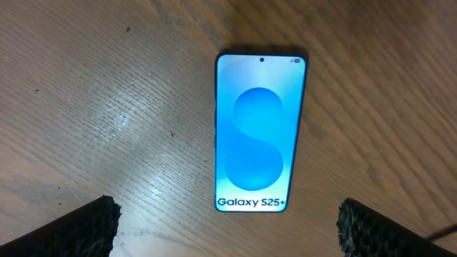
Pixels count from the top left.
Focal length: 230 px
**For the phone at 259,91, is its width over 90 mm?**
No.

